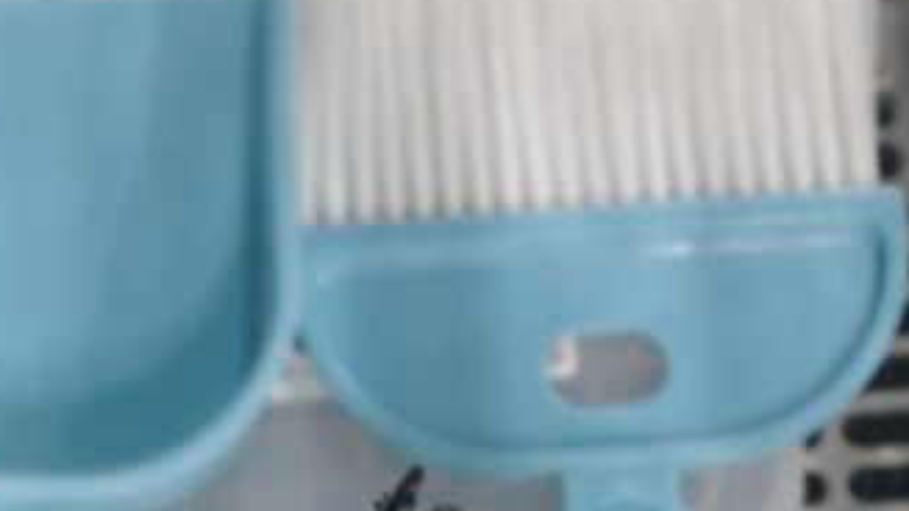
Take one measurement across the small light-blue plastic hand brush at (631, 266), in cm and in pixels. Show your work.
True span ≈ 12.5 cm
Edges: (312, 290), (905, 247)
Span in the image = √((905 − 312)² + (290 − 247)²) = 595 px
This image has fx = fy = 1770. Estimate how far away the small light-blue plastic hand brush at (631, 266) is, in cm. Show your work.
Distance = focal length × true span / span in the image = 1770 × 12.5 / 595 = 37.2 cm
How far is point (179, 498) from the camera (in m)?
0.363
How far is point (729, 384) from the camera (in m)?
0.358
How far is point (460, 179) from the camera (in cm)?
37.4
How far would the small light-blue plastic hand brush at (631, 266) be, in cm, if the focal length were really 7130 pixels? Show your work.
Distance = focal length × true span / span in the image = 7130 × 12.5 / 595 = 149.8 cm
